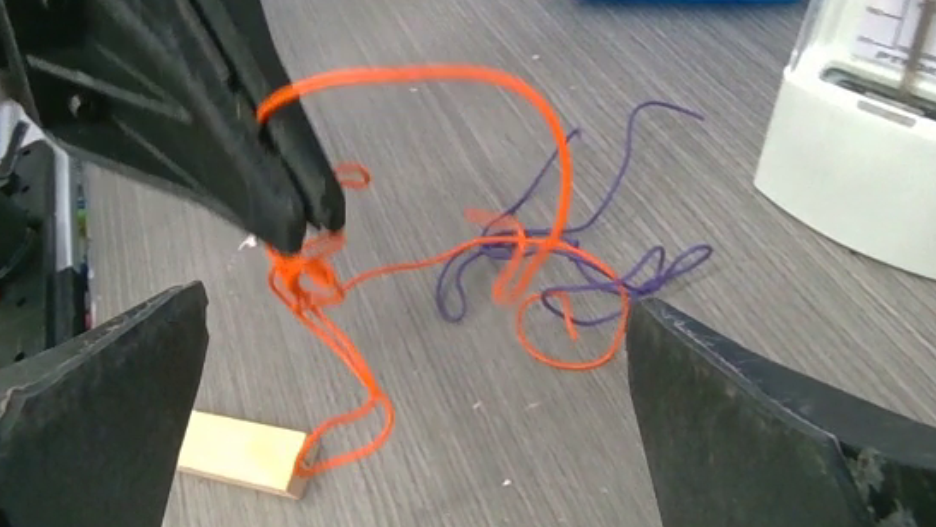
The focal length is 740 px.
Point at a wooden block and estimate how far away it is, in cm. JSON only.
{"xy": [242, 452], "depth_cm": 31.1}
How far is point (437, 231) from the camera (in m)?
0.37
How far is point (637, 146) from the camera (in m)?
0.36
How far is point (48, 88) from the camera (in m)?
0.18
